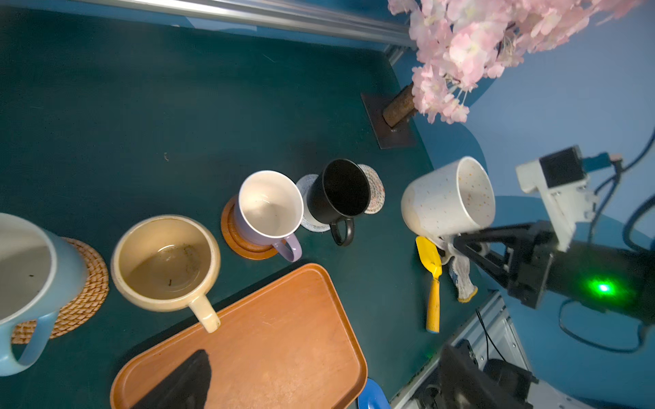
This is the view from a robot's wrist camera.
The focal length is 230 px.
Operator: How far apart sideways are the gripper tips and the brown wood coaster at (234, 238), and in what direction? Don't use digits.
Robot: left by thirteen centimetres
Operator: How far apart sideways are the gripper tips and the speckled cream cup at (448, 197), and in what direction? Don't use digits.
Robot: right by fifteen centimetres
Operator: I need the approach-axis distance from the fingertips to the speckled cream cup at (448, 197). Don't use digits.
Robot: twenty centimetres
